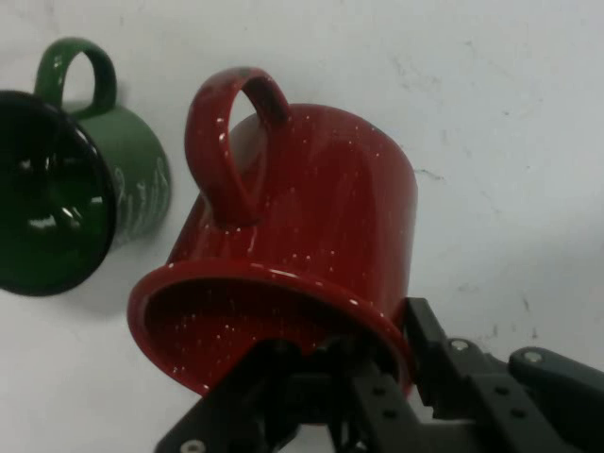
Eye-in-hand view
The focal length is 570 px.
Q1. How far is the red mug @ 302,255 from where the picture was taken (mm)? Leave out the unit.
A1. 138

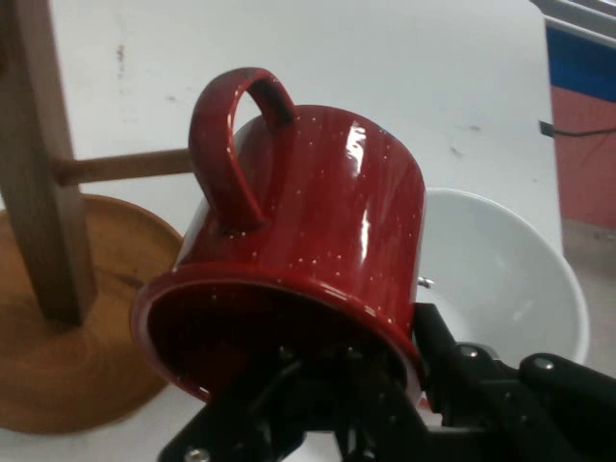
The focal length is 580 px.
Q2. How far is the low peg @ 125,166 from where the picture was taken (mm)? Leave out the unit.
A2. 219

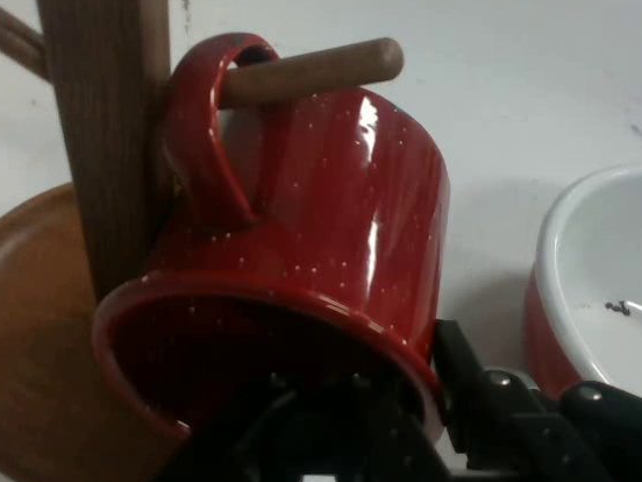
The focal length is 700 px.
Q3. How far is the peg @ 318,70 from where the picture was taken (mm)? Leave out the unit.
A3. 144

